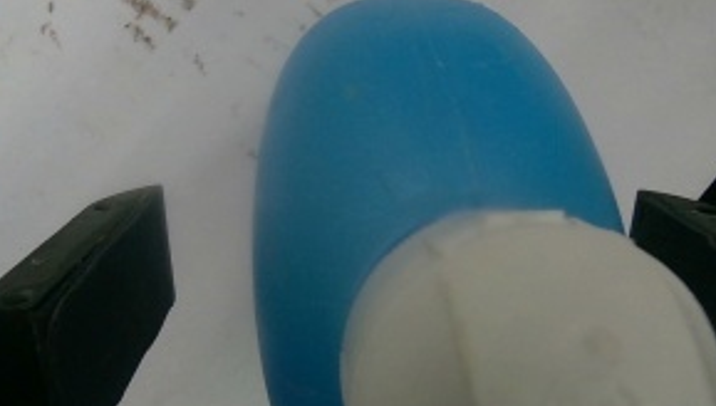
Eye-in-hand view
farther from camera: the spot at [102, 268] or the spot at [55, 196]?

the spot at [55, 196]

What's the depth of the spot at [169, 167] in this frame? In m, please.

0.223 meters

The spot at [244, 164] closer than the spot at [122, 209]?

no

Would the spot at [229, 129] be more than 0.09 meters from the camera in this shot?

yes

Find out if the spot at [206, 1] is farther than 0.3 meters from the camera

no

